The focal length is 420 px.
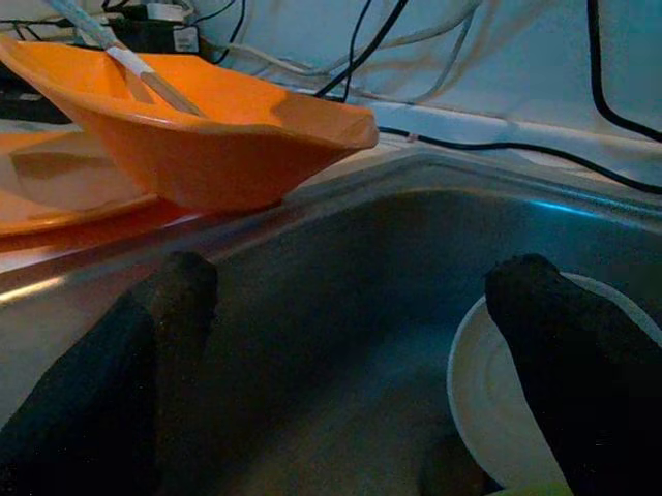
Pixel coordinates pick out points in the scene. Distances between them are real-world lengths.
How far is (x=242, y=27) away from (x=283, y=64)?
0.106 metres

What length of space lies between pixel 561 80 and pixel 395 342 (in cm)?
28.4

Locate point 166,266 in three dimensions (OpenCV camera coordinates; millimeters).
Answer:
(-34, 6, 89)

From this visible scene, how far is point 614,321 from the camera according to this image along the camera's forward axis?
7.0cm

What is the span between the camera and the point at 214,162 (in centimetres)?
19.2

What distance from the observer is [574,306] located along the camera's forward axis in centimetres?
7.5

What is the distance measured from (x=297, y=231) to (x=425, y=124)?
27.5cm

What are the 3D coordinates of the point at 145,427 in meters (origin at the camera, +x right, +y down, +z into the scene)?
(-0.029, 0.030, 0.065)

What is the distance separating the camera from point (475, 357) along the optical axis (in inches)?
12.91

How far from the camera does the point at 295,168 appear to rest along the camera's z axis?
20.6 cm

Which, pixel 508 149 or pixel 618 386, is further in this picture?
pixel 508 149

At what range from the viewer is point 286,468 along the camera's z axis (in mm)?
299

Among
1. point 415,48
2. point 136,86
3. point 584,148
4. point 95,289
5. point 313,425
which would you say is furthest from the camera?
point 415,48

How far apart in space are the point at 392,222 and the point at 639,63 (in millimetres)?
235

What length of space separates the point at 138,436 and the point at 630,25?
1.392 ft

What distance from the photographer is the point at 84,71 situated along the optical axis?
0.243 m

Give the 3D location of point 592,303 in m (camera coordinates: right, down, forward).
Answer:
(0.048, 0.012, 0.075)

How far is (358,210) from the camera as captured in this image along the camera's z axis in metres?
0.303

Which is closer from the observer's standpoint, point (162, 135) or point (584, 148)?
point (162, 135)

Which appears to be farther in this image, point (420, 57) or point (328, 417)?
point (420, 57)

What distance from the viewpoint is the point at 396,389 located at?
0.359m

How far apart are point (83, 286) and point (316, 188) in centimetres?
17.3

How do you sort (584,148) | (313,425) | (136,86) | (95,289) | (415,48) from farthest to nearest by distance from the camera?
(415,48) > (584,148) > (313,425) > (136,86) > (95,289)
